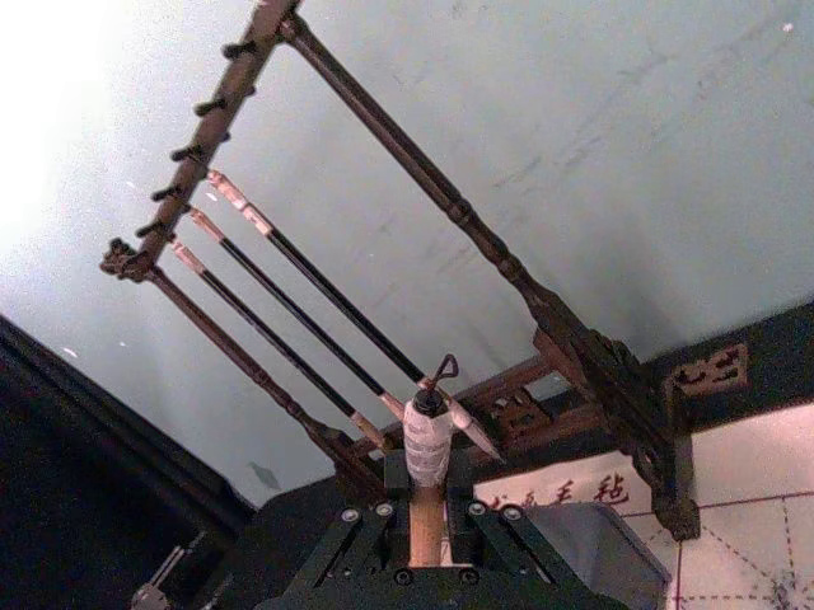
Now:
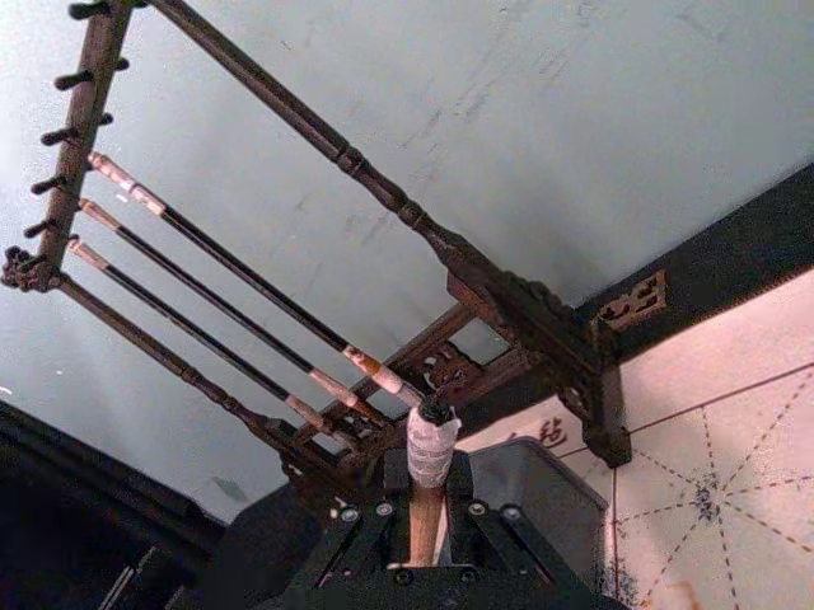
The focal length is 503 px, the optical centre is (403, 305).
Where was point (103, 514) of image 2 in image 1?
[144, 481]
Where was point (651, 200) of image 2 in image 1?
[743, 270]
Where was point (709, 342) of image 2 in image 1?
[795, 431]
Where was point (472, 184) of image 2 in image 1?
[559, 231]
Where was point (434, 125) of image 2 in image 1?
[531, 170]
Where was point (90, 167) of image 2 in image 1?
[204, 179]
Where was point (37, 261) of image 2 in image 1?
[139, 256]
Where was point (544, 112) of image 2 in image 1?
[646, 173]
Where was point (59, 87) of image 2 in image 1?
[197, 113]
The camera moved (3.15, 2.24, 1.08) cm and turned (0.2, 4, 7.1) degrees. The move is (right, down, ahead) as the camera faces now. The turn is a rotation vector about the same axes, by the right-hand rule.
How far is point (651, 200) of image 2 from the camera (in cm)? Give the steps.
Match in image 1: (743, 270)
Lens distortion: small
Corrected for the turn = (743, 270) rotated by (-0.2, -4, -7.1) degrees = (688, 235)
Disparity in x = 688 − 651 = 37 px
Pixels from centre = 688 − 403 = 285 px
Depth = (focal length × move right − pixels from centre × move ahead) / disparity = (503 × 3.15 − 285 × 1.08) / 37 = (1584.45 − 307.8) / 37 = 1276.65 / 37 = 34.5 cm
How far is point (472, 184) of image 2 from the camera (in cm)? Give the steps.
Match in image 1: (559, 231)
Lens distortion: small
Corrected for the turn = (559, 231) rotated by (-0.2, -4, -7.1) degrees = (511, 218)
Disparity in x = 511 − 472 = 39 px
Pixels from centre = 511 − 403 = 108 px
Depth = (focal length × move right − pixels from centre × move ahead) / disparity = (503 × 3.15 − 108 × 1.08) / 39 = (1584.45 − 116.64) / 39 = 1467.81 / 39 = 37.6 cm
